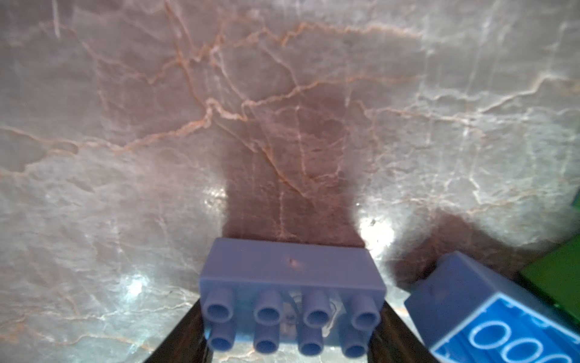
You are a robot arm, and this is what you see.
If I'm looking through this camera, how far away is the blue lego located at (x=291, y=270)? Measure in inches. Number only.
2.9
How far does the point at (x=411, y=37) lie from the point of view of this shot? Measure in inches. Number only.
2.4
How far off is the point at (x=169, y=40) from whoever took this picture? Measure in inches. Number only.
2.5
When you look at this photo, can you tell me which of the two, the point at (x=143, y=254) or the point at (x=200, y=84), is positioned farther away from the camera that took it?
point at (x=143, y=254)
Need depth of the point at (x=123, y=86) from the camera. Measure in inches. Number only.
2.7
